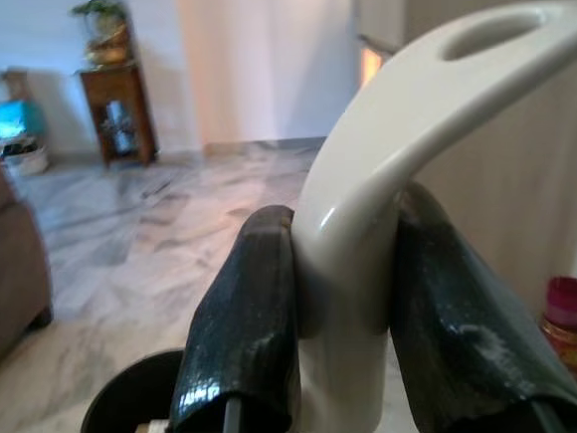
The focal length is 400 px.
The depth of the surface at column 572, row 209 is 935 millimetres.
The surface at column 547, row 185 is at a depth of 917 millimetres.
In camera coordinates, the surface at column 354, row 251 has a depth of 68 millimetres.
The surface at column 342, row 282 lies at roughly 71 millimetres from the camera.
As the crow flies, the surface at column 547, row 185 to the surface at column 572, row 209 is 89 millimetres.
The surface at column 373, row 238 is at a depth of 67 millimetres.
